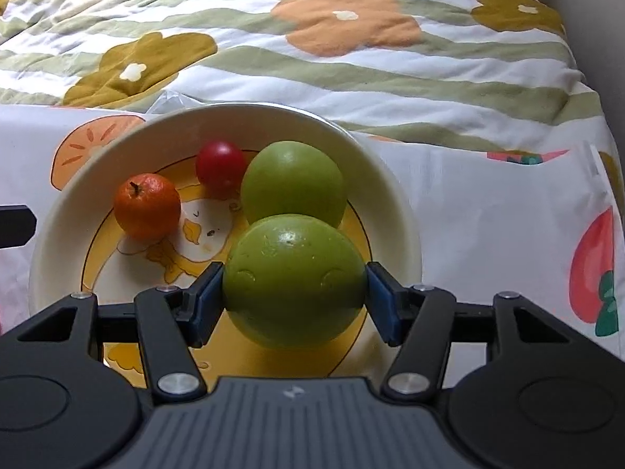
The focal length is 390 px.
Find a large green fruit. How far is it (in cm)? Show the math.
Location: (293, 279)
Edge pixels: (223, 281), (365, 281)
Size in the image = 365 − 223 = 142 px
Actual size ≈ 4.6 cm
Depth = focal length × actual size ÷ size in the image = 390 × 4.6 ÷ 142 = 12.6 cm
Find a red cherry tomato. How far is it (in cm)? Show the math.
Location: (221, 163)
Edge pixels: (210, 191), (229, 142)
Size in the image = √((229 − 210)² + (191 − 142)²) = 53 px
Actual size ≈ 3.1 cm
Depth = focal length × actual size ÷ size in the image = 390 × 3.1 ÷ 53 = 22.8 cm
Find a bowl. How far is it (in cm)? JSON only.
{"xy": [83, 251], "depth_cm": 20.6}
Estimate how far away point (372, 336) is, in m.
0.165
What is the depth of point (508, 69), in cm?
57.2
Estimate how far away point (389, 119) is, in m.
0.527
